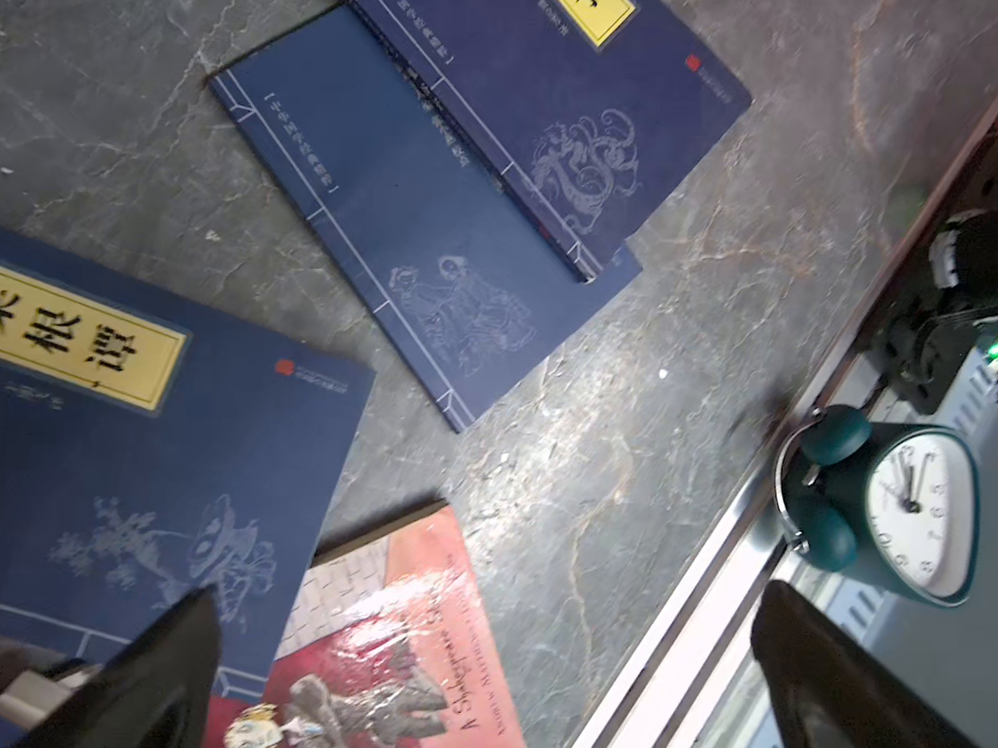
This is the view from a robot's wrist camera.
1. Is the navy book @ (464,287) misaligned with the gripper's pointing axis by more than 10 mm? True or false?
true
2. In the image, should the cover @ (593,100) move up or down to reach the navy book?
down
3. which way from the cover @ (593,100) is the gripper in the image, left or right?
left
